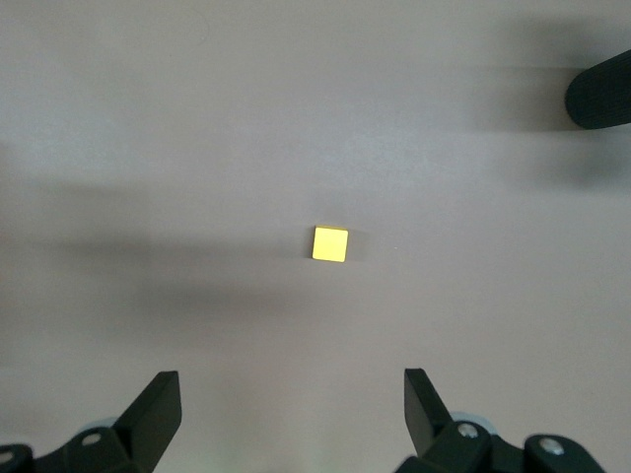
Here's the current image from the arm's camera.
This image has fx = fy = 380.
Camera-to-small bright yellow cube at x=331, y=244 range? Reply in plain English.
Depth: 23.6 inches.
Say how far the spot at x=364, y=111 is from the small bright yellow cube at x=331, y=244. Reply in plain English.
About 8.6 inches apart.
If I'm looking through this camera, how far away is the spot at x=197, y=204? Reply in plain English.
Somewhere near 24.8 inches.
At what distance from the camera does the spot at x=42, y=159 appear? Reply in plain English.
Close to 24.4 inches.
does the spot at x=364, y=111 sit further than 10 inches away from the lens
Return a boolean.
True
